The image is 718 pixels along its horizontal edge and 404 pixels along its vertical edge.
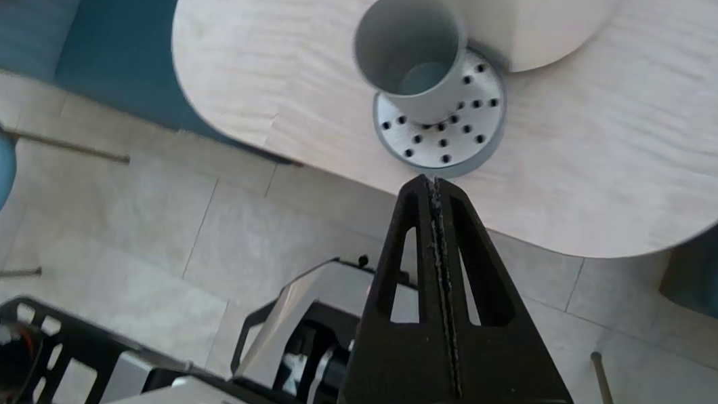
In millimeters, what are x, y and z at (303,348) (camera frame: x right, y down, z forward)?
(-132, 347, 1028)

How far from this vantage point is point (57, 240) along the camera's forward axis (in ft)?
5.34

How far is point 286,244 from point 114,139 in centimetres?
78.1

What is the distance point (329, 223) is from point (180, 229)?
1.731 ft

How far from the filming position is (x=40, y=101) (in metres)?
1.74

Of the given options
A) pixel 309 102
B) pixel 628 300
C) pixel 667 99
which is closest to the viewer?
pixel 667 99

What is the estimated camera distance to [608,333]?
3.225 ft

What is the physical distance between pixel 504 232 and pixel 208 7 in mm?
430

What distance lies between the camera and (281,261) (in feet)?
4.26

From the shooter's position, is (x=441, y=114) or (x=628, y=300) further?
(x=628, y=300)

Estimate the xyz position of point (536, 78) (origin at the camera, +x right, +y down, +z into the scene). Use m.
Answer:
(0.170, -0.119, 0.405)

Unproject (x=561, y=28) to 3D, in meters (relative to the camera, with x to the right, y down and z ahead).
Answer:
(0.166, -0.142, 0.343)

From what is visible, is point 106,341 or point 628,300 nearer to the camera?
point 106,341

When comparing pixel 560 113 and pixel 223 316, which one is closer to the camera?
pixel 560 113

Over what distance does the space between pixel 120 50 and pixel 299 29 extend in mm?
661

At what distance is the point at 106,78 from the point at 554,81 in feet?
3.04

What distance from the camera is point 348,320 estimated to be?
39.18 inches

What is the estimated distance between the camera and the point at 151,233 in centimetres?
147.8

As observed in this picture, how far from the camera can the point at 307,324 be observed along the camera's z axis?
1027 millimetres

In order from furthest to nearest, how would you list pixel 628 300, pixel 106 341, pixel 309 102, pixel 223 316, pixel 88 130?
1. pixel 88 130
2. pixel 223 316
3. pixel 628 300
4. pixel 106 341
5. pixel 309 102

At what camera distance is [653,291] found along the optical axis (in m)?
0.96

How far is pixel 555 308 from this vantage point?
103.1 centimetres

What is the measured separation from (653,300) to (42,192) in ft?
6.63
